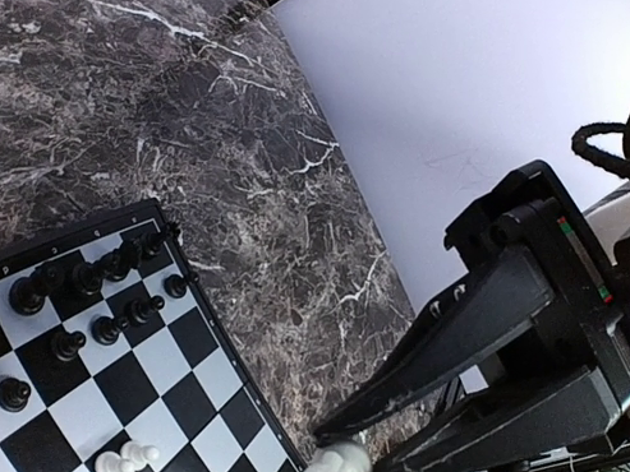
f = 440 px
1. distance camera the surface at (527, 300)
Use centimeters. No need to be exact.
Somewhere near 11 cm.
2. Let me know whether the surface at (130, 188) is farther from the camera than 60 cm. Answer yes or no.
No.
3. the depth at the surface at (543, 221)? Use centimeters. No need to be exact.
It's about 12 cm away.
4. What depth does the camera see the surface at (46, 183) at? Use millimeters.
Maybe 232 mm.
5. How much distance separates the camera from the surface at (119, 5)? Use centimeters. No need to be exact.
Maybe 34 cm.
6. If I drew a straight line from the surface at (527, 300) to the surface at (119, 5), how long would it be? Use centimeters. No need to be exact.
About 41 cm apart.
